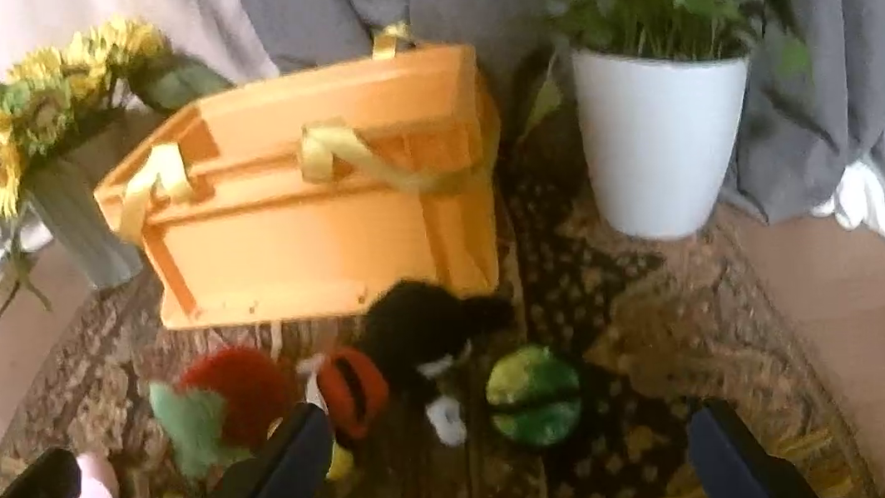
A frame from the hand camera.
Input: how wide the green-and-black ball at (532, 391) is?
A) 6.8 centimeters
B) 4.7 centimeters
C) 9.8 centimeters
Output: B
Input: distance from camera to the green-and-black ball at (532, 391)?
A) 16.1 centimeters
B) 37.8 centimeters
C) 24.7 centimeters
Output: C
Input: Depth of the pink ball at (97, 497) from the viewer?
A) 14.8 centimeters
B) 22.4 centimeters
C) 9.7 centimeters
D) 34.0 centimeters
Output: B
